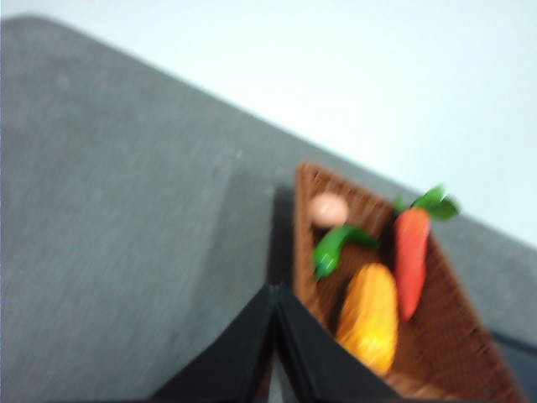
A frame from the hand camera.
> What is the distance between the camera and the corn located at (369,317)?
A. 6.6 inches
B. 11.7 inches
B. 11.7 inches
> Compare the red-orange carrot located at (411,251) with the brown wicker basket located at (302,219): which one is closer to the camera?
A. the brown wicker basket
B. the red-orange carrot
A. the brown wicker basket
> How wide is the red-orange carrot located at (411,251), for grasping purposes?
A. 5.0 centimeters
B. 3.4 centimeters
B. 3.4 centimeters
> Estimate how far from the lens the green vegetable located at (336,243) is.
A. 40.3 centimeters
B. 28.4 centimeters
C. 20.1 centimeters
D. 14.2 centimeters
A. 40.3 centimeters
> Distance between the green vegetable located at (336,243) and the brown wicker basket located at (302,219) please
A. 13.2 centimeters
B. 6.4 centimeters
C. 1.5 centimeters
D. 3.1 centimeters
B. 6.4 centimeters
